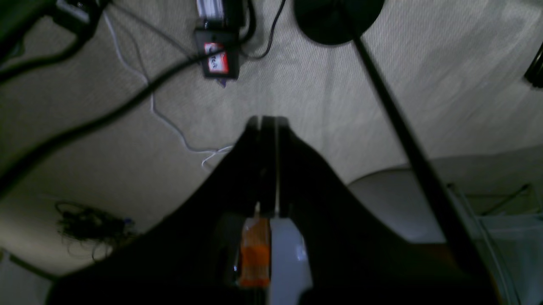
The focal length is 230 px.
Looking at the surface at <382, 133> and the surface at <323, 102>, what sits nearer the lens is the surface at <323, 102>.
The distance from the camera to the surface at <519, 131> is 872 mm.
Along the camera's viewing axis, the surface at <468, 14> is 551 mm out.
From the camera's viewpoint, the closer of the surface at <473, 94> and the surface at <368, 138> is the surface at <473, 94>.
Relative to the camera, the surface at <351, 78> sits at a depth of 714 mm.
